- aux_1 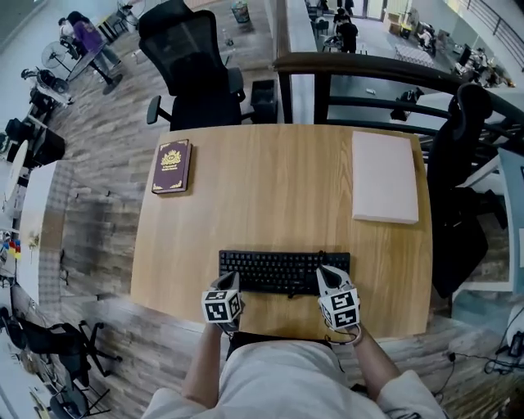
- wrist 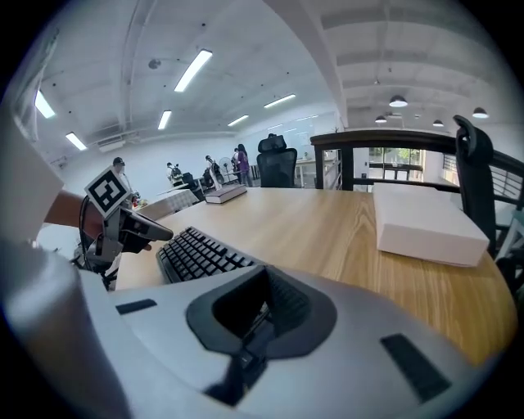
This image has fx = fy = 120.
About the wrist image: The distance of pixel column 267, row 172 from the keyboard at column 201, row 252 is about 4 feet.
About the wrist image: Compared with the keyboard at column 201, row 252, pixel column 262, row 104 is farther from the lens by 14 feet.
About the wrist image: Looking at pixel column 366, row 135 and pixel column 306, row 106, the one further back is pixel column 306, row 106.
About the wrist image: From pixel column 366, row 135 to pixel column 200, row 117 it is 21 feet.
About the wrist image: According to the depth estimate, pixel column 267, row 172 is 5 feet from the camera.
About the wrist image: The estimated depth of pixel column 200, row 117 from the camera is 15 feet.
